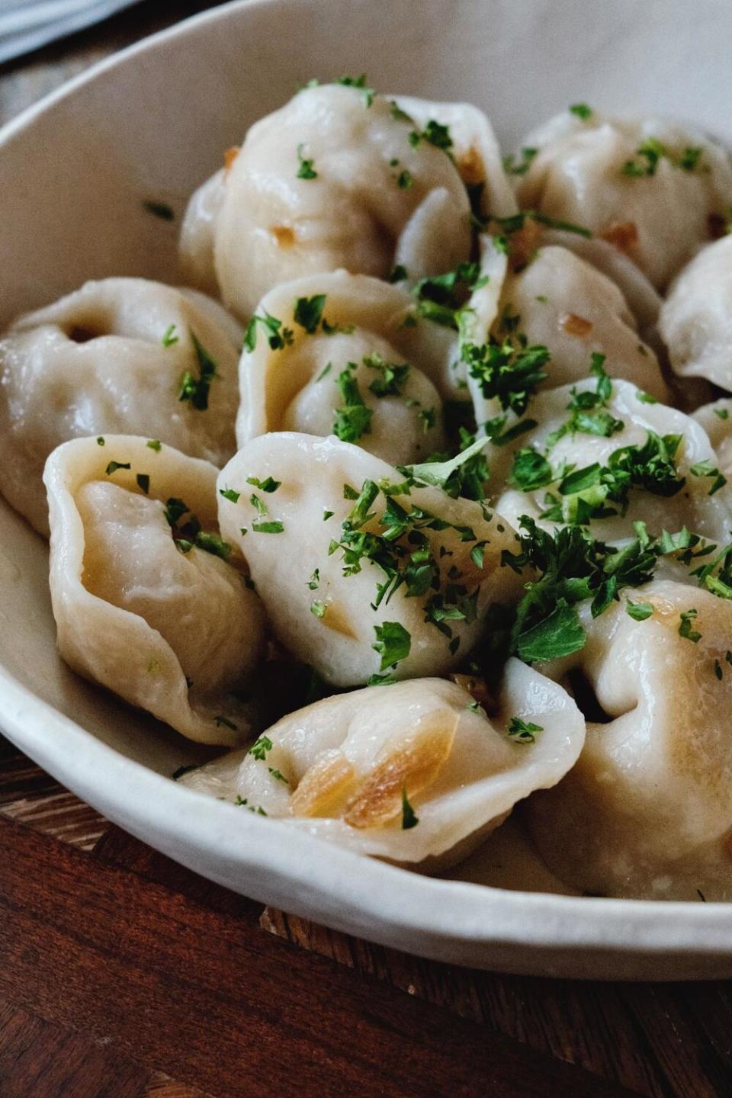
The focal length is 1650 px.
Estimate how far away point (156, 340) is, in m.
0.262
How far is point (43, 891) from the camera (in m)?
0.217
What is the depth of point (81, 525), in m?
0.226
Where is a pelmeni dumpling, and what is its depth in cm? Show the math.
Pixel: (407, 765)
Edge pixels: (190, 785), (582, 739)
Apparent size = sqrt((582 - 190)**2 + (785 - 739)**2) = 395 px
True size ~ 5.0 cm
Distance = focal length * true size / apparent size = 1650 * 5.0 / 395 = 20.9 cm
